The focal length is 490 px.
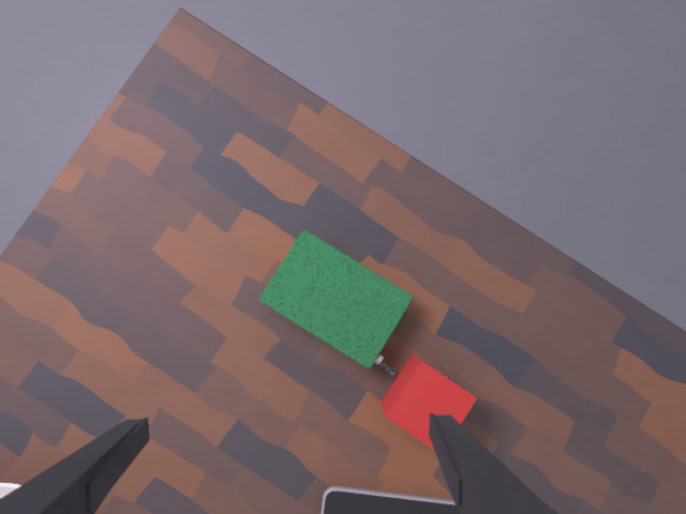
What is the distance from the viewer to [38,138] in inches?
44.79

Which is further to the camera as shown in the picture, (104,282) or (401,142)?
(401,142)

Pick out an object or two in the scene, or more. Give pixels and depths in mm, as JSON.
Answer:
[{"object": "cube", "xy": [423, 398], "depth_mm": 390}, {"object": "bolt", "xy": [384, 364], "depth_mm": 438}, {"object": "sponge", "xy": [336, 299], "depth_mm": 419}]

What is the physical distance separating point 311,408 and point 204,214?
203 mm

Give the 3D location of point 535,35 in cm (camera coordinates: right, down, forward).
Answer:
(46.2, -53.1, 117.3)

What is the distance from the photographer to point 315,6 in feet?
3.85

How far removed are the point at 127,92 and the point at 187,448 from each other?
1.095 ft

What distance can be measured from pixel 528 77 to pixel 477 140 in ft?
0.66

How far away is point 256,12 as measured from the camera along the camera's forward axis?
1170 mm

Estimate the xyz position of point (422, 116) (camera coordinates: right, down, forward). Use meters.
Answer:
(0.188, -0.332, 1.153)

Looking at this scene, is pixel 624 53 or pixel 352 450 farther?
pixel 624 53

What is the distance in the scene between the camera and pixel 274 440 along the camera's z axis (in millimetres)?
437

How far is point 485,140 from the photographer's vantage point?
115.0 cm

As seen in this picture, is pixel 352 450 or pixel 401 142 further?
pixel 401 142

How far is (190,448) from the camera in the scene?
436mm

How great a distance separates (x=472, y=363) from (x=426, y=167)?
0.19m

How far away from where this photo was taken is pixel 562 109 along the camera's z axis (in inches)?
45.60

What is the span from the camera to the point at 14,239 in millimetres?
450
